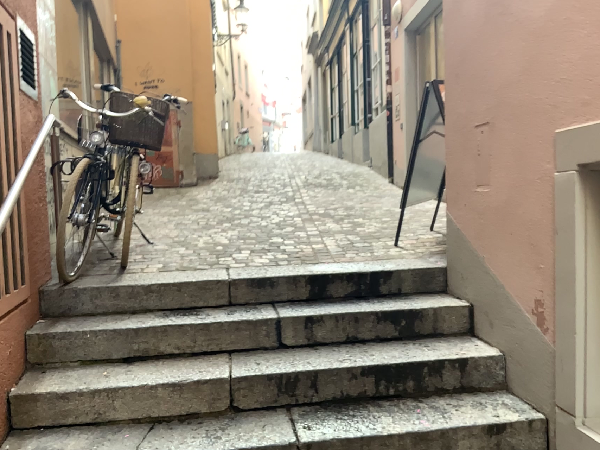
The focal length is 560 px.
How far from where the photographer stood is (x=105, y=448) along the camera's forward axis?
7.09 feet

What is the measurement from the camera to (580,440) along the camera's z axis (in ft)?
6.60

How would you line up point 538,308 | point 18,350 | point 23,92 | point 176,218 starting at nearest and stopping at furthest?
point 538,308, point 18,350, point 23,92, point 176,218

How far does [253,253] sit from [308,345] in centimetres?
119

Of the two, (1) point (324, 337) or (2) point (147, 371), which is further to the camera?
(1) point (324, 337)

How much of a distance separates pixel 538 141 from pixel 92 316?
2.25m

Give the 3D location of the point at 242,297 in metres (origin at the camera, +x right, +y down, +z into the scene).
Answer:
(-0.31, 0.40, 3.08)

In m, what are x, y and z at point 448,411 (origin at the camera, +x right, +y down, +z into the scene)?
(0.62, 0.77, 2.34)

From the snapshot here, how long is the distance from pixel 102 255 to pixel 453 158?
2.31 meters

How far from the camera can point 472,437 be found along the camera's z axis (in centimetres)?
221

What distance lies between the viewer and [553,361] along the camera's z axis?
2.15 meters

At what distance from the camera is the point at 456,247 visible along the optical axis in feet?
10.3

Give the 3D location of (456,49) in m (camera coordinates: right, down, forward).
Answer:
(0.84, -0.94, 3.03)

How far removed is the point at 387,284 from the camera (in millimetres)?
3330

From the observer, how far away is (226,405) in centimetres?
238

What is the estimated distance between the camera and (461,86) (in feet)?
9.65

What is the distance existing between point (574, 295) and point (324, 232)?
240cm

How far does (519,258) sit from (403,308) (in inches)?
27.5

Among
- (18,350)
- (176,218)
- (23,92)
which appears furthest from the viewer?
(176,218)

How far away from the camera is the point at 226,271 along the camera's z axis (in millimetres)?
3343

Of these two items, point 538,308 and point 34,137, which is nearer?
point 538,308

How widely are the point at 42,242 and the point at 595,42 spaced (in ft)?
8.84

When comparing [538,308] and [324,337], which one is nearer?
[538,308]
